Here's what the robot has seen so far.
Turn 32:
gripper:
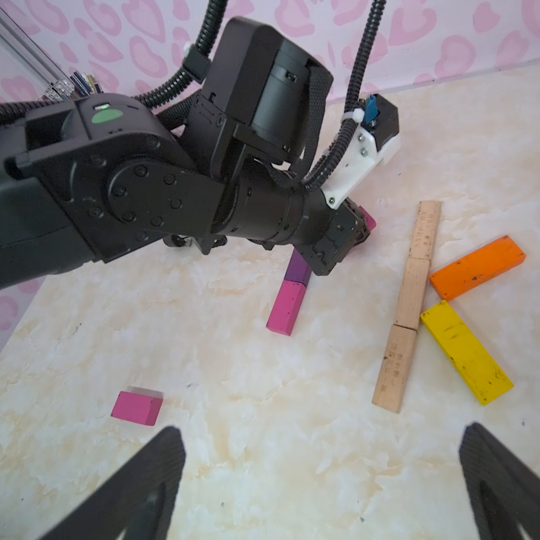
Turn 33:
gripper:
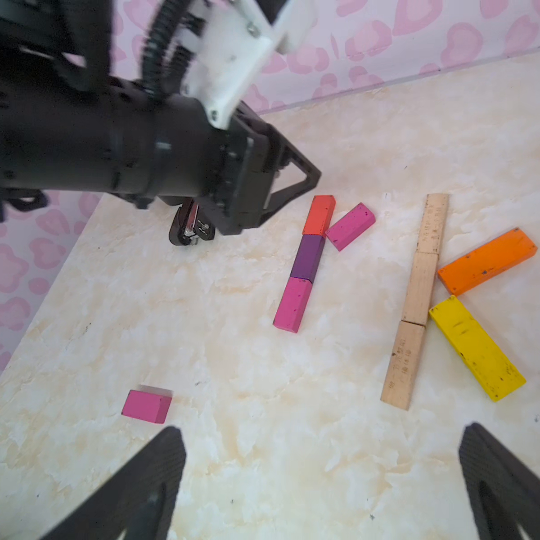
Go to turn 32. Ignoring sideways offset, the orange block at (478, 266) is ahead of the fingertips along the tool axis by 22 cm.
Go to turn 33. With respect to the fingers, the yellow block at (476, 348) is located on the right.
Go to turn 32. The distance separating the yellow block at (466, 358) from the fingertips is 23 cm.
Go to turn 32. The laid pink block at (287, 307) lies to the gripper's left.
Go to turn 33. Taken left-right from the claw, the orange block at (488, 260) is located 17 cm to the right.
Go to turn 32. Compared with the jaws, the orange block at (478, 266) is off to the right.
